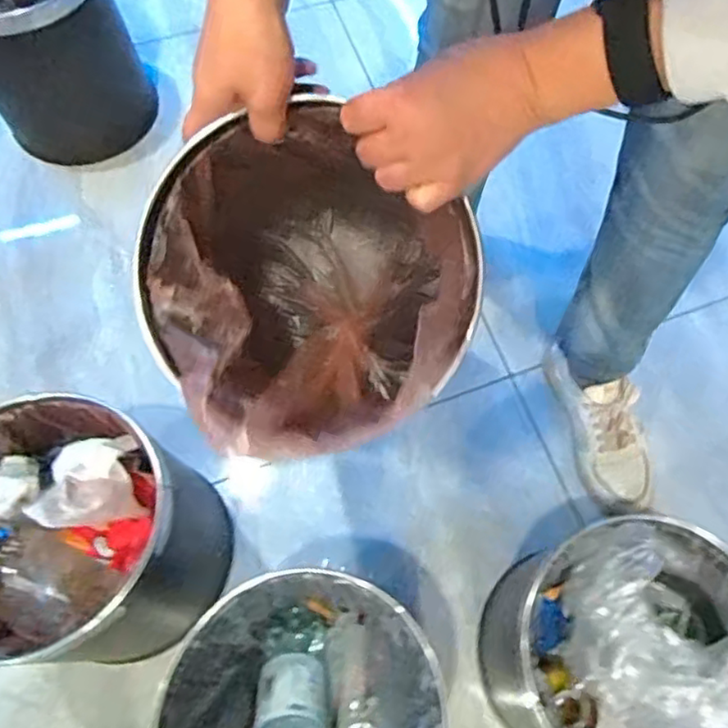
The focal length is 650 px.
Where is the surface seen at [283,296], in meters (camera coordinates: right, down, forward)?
(-0.075, -0.065, 0.626)

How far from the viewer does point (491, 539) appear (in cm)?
81.5

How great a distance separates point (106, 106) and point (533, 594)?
0.982 m

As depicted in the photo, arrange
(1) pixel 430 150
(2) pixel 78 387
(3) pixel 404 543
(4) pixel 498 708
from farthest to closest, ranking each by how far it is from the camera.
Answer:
(2) pixel 78 387
(3) pixel 404 543
(4) pixel 498 708
(1) pixel 430 150

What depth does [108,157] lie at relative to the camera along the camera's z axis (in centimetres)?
108.1

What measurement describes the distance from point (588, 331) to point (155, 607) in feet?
1.873

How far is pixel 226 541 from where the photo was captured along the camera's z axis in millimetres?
820

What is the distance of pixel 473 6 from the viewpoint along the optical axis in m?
0.498

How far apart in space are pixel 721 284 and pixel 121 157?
0.969m

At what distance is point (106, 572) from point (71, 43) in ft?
2.578

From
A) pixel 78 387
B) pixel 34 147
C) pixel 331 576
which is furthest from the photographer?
pixel 34 147

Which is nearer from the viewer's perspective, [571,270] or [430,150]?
[430,150]

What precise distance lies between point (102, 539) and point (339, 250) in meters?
0.358

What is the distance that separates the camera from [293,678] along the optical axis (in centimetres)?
65.1

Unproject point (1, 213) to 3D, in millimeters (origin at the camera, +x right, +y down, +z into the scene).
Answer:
(-549, -232, 1041)

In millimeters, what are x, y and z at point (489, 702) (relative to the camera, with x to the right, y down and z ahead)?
(144, 380, 745)

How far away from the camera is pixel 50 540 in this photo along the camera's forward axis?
2.099 ft

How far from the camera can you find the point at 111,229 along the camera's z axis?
1.032 m

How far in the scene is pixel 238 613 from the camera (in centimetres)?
58.9

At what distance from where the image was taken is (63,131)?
3.428 ft

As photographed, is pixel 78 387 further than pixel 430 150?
Yes

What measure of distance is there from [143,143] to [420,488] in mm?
718

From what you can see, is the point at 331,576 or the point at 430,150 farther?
the point at 331,576
